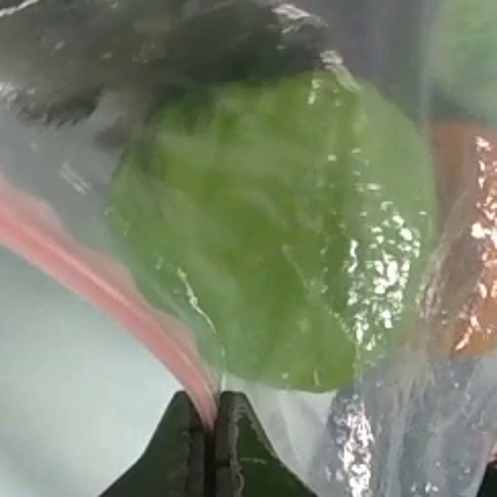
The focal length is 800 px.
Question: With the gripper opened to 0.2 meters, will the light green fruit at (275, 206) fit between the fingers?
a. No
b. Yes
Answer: b

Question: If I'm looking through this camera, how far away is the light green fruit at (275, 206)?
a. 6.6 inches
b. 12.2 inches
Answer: a

